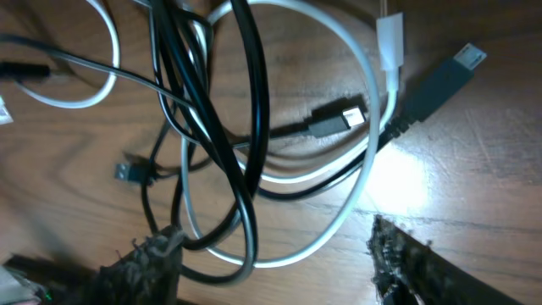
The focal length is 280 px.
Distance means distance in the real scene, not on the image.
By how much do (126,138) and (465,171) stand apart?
0.608 feet

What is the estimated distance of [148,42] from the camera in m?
0.133

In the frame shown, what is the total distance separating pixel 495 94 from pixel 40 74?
0.220 metres

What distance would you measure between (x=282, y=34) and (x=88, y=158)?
0.186 metres

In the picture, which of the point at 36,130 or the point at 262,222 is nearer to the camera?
the point at 262,222

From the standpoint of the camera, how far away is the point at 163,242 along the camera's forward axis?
0.088m

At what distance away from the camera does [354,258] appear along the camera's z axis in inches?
6.11

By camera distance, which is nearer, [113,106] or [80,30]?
[80,30]

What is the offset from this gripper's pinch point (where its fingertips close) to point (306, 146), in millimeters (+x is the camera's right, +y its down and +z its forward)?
(18, -37, 34)

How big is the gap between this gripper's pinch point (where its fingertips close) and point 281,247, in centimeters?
8.6

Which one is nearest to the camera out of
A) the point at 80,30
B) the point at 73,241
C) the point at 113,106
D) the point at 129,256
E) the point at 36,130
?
the point at 129,256

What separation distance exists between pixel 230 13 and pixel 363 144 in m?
0.076

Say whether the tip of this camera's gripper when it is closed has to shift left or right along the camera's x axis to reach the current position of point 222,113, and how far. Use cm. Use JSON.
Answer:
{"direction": "left", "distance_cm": 2.3}

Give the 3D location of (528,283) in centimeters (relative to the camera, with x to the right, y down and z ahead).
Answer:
(11.5, 5.8, 12.1)

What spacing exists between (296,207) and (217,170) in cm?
5.1

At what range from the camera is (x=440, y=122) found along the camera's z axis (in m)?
0.101

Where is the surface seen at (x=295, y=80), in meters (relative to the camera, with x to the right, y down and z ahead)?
(0.011, -0.029, 0.114)

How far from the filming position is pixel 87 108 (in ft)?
0.588

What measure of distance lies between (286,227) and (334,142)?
0.219ft

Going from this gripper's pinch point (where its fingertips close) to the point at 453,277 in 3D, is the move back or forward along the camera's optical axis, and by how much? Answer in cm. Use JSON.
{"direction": "back", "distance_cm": 3.5}

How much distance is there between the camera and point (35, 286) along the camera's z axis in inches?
15.75

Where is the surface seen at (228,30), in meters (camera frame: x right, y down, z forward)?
(-0.017, -0.051, 0.114)

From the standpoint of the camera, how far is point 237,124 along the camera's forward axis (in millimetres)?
138

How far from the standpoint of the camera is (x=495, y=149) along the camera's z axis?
9.9cm

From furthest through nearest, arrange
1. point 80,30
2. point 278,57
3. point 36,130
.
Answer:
1. point 36,130
2. point 80,30
3. point 278,57

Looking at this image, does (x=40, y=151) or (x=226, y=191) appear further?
(x=40, y=151)

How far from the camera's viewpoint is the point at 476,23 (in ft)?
0.271
